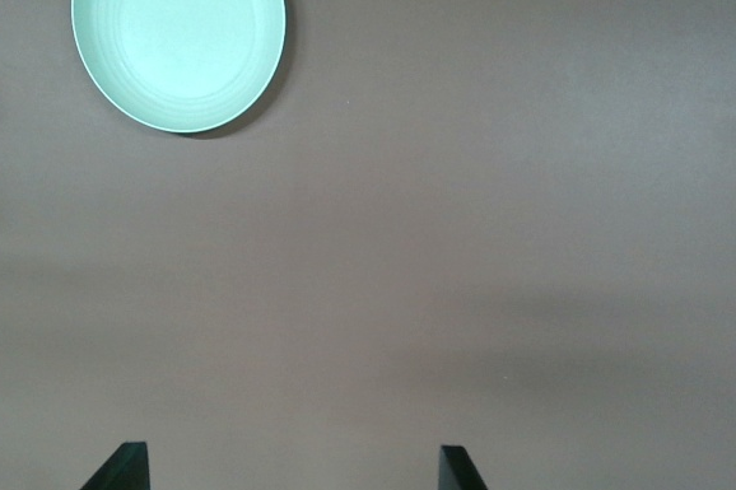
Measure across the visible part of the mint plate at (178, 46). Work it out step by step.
True size ≈ 21.9 cm
Edge pixels: (78, 52), (283, 52)
Size in the image = 283 − 78 = 205 px
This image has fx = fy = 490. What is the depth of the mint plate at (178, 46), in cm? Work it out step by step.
Depth = focal length × true size ÷ size in the image = 490 × 21.9 ÷ 205 = 52.3 cm
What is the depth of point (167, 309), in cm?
60.2
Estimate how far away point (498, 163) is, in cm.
54.7
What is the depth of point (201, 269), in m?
0.59
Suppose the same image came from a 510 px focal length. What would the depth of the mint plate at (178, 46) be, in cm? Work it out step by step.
Depth = focal length × true size ÷ size in the image = 510 × 21.9 ÷ 205 = 54.5 cm
